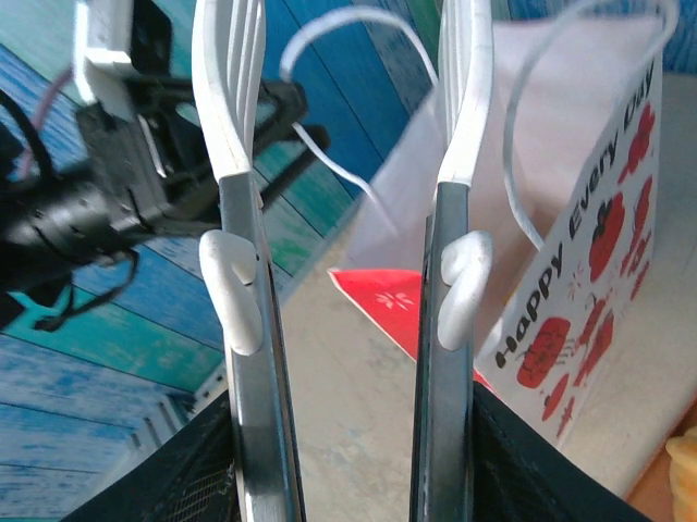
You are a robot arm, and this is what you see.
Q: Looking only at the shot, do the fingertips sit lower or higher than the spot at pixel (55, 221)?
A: lower
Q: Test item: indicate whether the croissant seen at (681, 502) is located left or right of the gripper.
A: right
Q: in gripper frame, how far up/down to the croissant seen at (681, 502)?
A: 221 mm down
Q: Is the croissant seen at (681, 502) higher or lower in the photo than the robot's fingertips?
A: lower
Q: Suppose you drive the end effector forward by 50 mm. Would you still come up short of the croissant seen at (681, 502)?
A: yep
